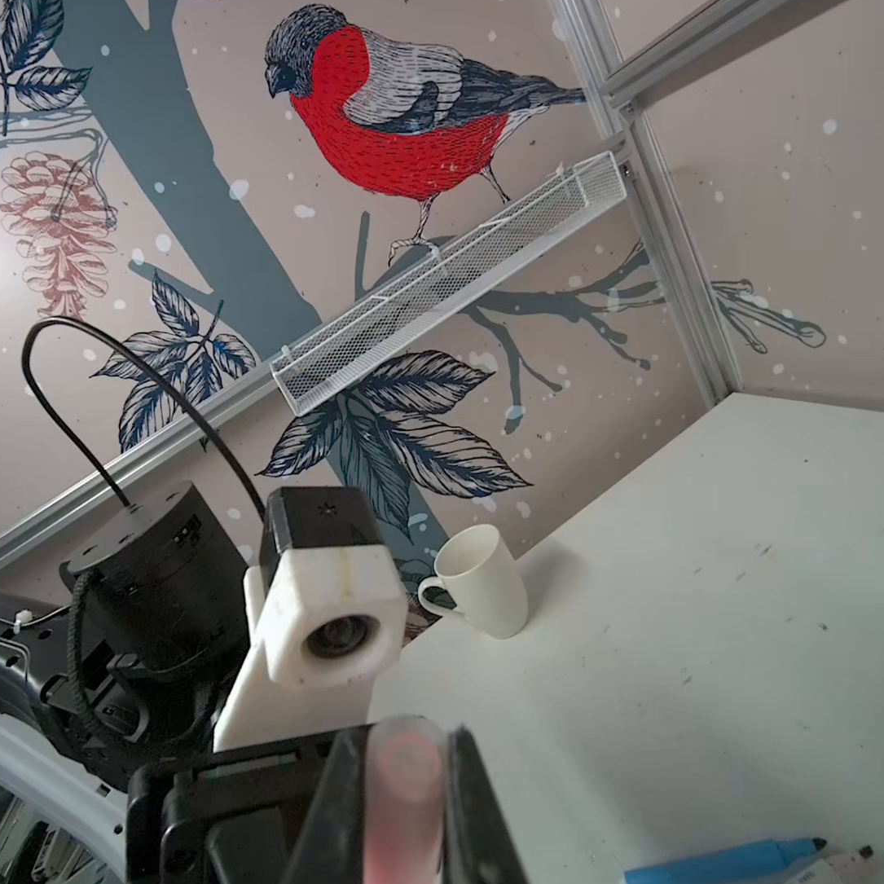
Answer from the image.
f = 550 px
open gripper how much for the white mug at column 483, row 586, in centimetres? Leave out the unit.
10.9
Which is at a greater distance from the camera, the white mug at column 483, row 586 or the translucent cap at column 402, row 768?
white mug
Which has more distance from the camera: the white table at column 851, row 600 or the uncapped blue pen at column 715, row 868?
white table
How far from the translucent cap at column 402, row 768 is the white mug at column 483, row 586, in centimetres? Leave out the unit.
51.9
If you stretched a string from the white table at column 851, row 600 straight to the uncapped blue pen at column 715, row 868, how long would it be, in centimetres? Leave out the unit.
23.4
